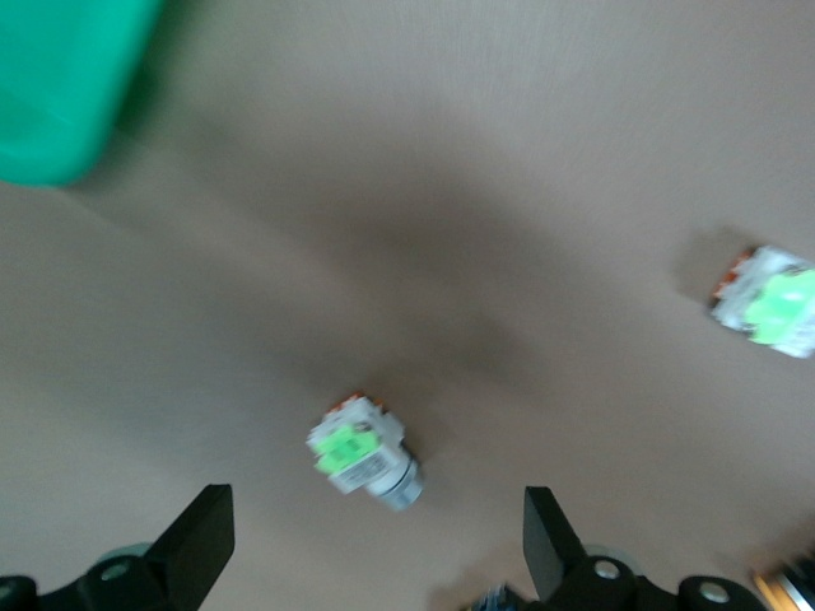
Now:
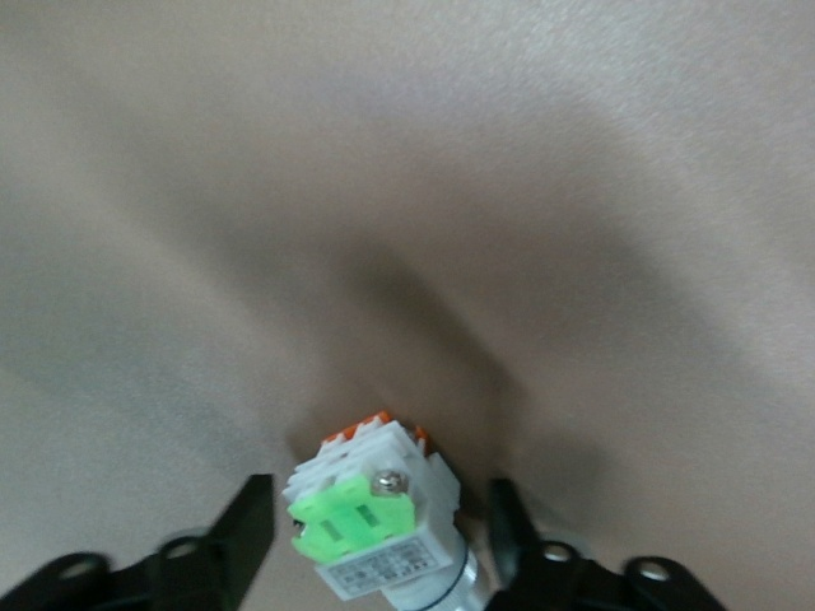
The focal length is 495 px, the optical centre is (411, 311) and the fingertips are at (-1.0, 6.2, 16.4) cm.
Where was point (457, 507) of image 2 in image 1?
[402, 437]
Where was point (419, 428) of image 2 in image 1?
[378, 399]
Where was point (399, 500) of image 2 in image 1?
[367, 435]
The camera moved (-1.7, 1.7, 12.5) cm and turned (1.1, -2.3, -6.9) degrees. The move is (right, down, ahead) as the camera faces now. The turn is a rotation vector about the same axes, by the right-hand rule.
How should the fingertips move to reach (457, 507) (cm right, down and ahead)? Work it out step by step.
Match in image 1: (402, 437)
Lens distortion: small
Without the rotation = (402, 437) rotated by (-1.1, 2.3, 6.9) degrees = (406, 446)
Disparity in y = 446 - 507 = -61 px
Pixels from centre = 446 - 311 = 135 px
Depth = (focal length × move down - pixels from centre × move ahead) / disparity = (495 × 1.7 - 135 × 12.5) / (-61) = (841.5 - 1687.5) / (-61) = -846 / (-61) = 13.9 cm
Right of the camera = (x - centre x) × depth / focal length = (457 - 411) × 13.9 / 495 = 1.3 cm
Down from the camera = (y - centre y) × depth / focal length = (507 - 311) × 13.9 / 495 = 5.5 cm
From the fingertips = (right, down, depth) - fingertips = (1.3, 5.5, 13.9) - (-1.0, 6.2, 16.4) = (2.3, -0.7, -2.5) cm
Between the fingers? maybe
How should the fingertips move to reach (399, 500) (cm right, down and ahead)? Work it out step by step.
Match in image 1: (367, 435)
Lens distortion: small
Without the rotation = (367, 435) rotated by (-1.1, 2.3, 6.9) degrees = (372, 440)
Disparity in y = 440 - 500 = -60 px
Pixels from centre = 440 - 311 = 129 px
Depth = (focal length × move down - pixels from centre × move ahead) / disparity = (495 × 1.7 - 129 × 12.5) / (-60) = (841.5 - 1612.5) / (-60) = -771 / (-60) = 12.8 cm
Right of the camera = (x - centre x) × depth / focal length = (399 - 411) × 12.8 / 495 = -0.3 cm
Down from the camera = (y - centre y) × depth / focal length = (500 - 311) × 12.8 / 495 = 4.9 cm
From the fingertips = (right, down, depth) - fingertips = (-0.3, 4.9, 12.8) - (-1.0, 6.2, 16.4) = (0.7, -1.3, -3.6) cm
Between the fingers? maybe
